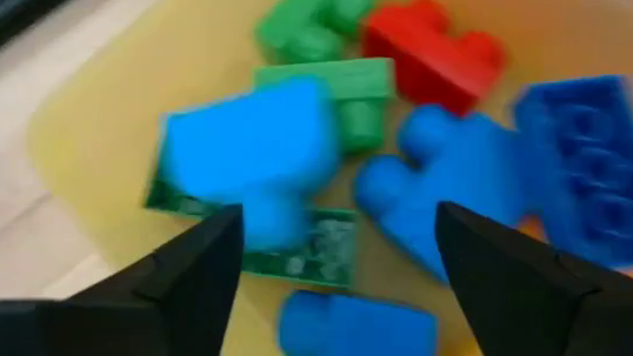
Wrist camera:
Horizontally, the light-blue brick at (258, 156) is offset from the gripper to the left.
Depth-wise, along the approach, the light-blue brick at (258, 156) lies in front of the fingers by 3.3 centimeters.
